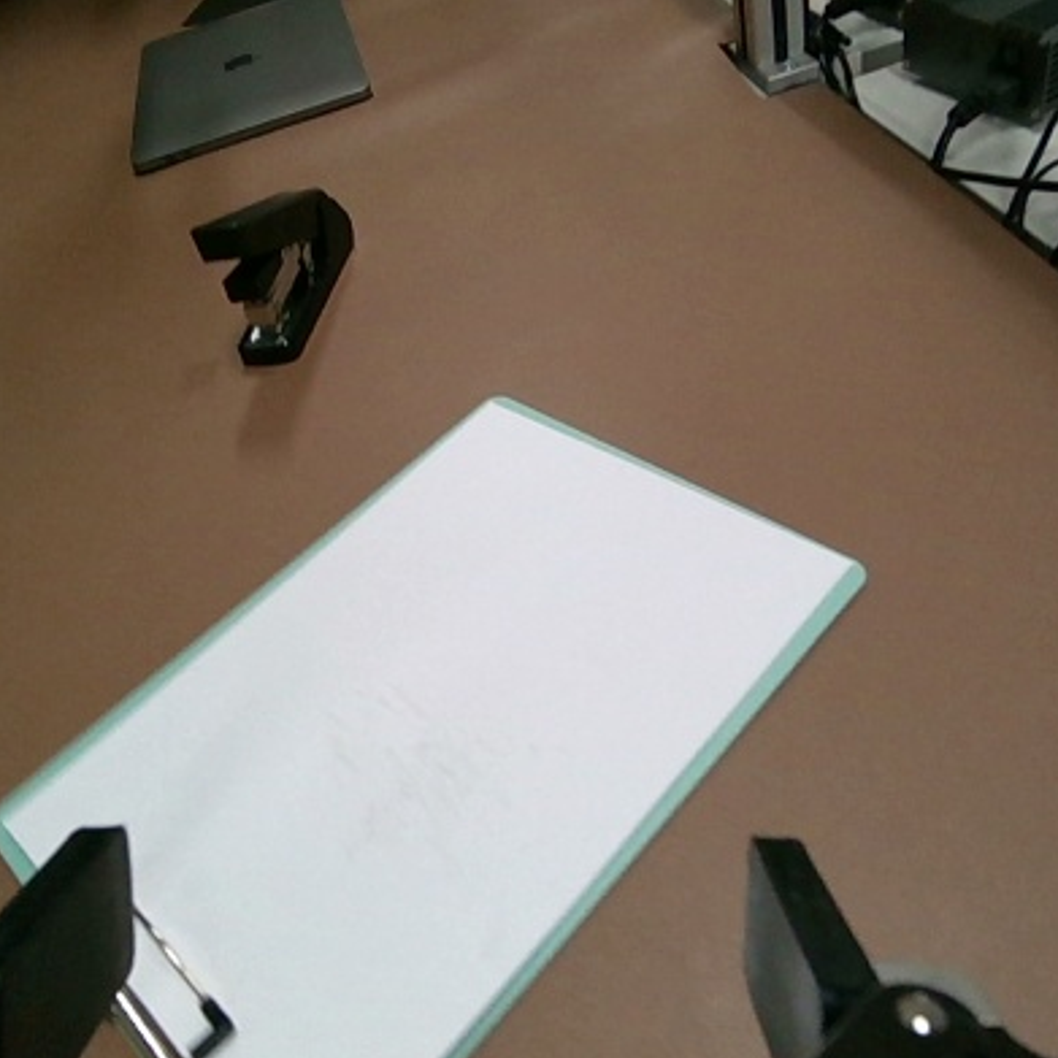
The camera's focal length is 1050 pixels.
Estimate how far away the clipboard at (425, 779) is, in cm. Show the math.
Physical size ≈ 28.0 cm
Edges: (195, 971), (746, 512)
Apparent size = sqrt((746 - 195)^2 + (971 - 512)^2) = 717 px
Distance = focal length * physical size / apparent size = 1050 * 28.0 / 717 = 41.0 cm
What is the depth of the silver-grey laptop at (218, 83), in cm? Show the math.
Physical size ≈ 21.1 cm
Edges: (137, 111), (352, 38)
Apparent size = sqrt((352 - 137)^2 + (111 - 38)^2) = 227 px
Distance = focal length * physical size / apparent size = 1050 * 21.1 / 227 = 97.6 cm
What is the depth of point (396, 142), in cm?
81.3
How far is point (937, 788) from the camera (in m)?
0.35
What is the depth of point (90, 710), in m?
0.46
